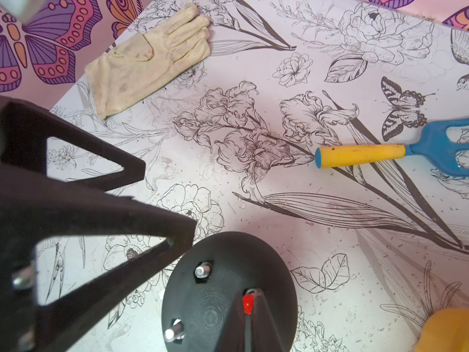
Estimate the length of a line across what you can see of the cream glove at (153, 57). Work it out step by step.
Real size ≈ 23.8 cm
Opposite edges: (93, 94), (208, 24)
Size in pixels = √((208 - 93)² + (94 - 24)²) = 135 px
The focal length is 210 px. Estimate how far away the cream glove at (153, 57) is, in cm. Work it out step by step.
Depth = focal length · real size / size in pixels = 210 · 23.8 / 135 = 37.0 cm
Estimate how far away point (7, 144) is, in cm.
11.8
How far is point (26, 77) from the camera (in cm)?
40.1
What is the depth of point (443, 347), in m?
0.166
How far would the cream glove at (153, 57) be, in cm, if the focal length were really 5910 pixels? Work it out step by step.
Depth = focal length · real size / size in pixels = 5910 · 23.8 / 135 = 1041.9 cm
